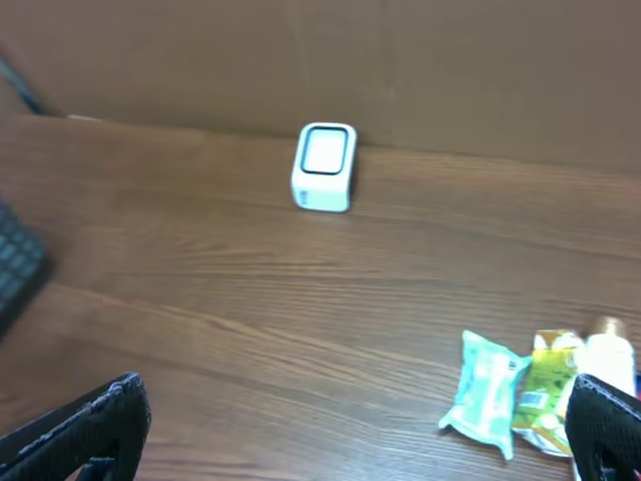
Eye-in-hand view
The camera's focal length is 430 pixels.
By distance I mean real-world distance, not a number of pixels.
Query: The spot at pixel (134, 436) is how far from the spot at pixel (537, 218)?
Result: 25.9 inches
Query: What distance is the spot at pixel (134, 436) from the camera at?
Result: 3.7 inches
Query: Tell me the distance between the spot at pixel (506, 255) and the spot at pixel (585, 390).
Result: 22.2 inches
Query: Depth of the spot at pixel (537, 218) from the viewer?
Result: 24.9 inches
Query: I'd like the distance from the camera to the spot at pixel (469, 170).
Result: 28.0 inches
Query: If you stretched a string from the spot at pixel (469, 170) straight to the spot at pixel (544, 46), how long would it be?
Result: 8.7 inches
